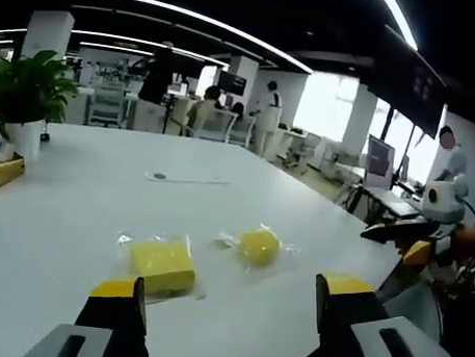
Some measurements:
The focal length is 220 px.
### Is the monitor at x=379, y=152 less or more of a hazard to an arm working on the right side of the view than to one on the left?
more

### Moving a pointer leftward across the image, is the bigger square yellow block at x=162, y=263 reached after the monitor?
yes

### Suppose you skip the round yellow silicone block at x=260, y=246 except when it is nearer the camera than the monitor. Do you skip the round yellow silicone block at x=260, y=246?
no

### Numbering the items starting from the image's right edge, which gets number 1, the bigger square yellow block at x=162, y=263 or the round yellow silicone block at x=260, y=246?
the round yellow silicone block

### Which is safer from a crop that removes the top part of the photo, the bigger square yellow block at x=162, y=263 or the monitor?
the bigger square yellow block

